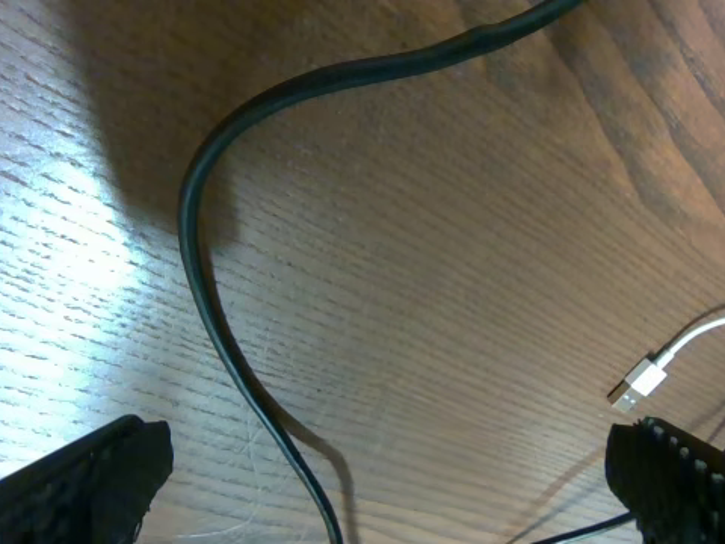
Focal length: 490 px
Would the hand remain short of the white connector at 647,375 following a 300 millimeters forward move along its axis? nope
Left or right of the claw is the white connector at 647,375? Confirmed: right.
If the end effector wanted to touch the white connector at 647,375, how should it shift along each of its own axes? Move the gripper 115 millimeters to the right, 66 millimeters down and 106 millimeters forward.
